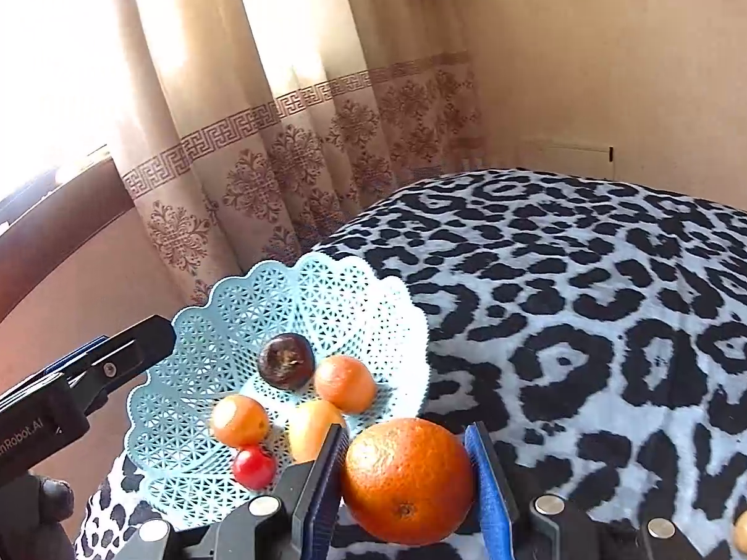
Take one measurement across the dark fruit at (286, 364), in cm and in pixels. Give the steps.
Real size ≈ 4.0 cm
Edges: (286, 333), (286, 389)
Size in the image = 389 - 333 = 56 px
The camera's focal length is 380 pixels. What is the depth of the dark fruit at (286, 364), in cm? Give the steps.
Distance from the camera = focal length * real size / size in the image = 380 * 4.0 / 56 = 27.1 cm
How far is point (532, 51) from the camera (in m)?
1.126
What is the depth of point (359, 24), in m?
0.788
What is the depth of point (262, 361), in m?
0.257
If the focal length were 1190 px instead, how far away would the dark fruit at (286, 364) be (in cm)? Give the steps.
Distance from the camera = focal length * real size / size in the image = 1190 * 4.0 / 56 = 85.0 cm
